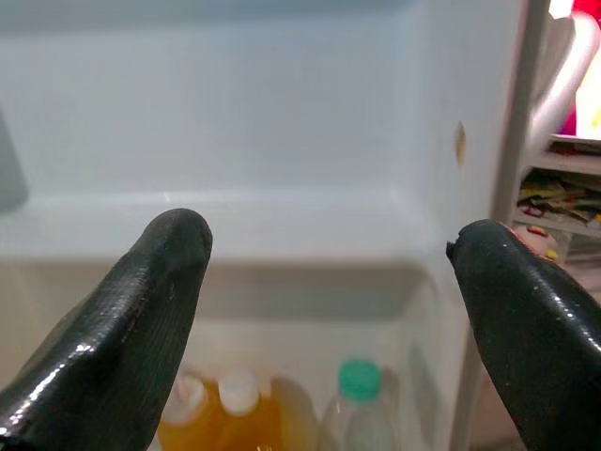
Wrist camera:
Q: If you measured straight from the green cap at (360, 380) to the point at (244, 163) with a ruler, what would you get? I need it in millimetres. No need to be exact.
A: 162 mm
Q: What's the distance from my viewpoint to the green cap at (360, 380)? I need it in millimetres. No need to be exact.
A: 253 mm
Q: closest to cam between the point at (158, 389) and the point at (113, 80)?
A: the point at (158, 389)
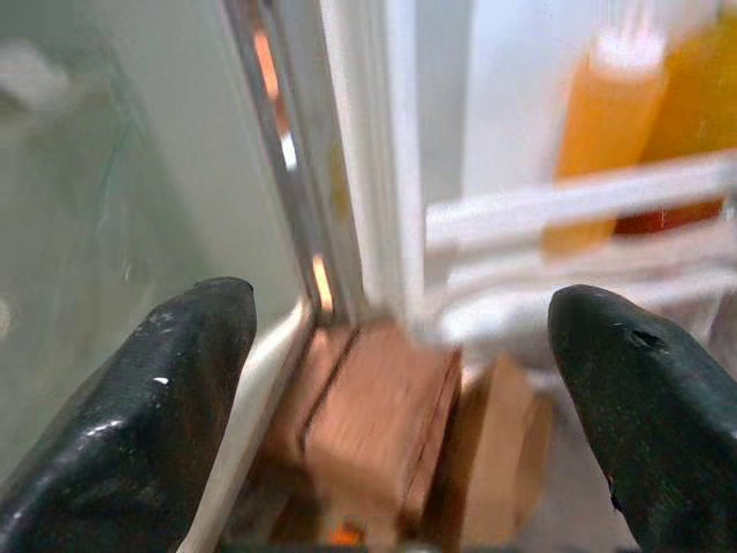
Q: If you measured straight from the bricks at (373, 421) to the point at (19, 121) with a ruler, what would you get? I need it in millimetres. No need to be exact.
A: 331 mm
Q: What's the distance from my viewpoint to the bricks at (373, 421)? I need it in millimetres. No need to be exact.
A: 415 mm
Q: closest to cam between the point at (454, 237) and the point at (214, 187)?
A: the point at (454, 237)
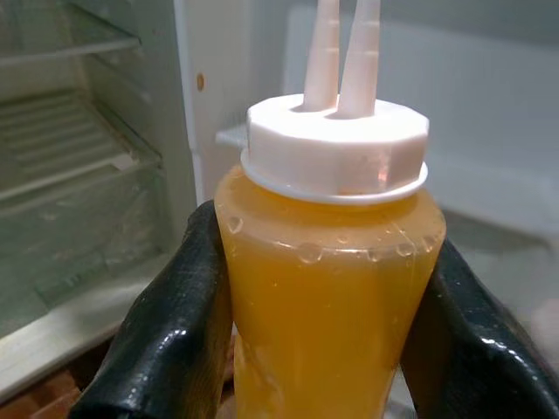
Q: If you measured straight from the white twin-nozzle cap at (335, 155) to the point at (244, 65) with a ruler, what would you get? I need it in millimetres. No need to be exact.
A: 293 mm
Q: What's the distance from my viewpoint to the white twin-nozzle cap at (335, 155)? I need it in millimetres. No need to be exact.
A: 57 mm
Q: closest to cam between the point at (220, 66) and the point at (118, 188)?
A: the point at (220, 66)
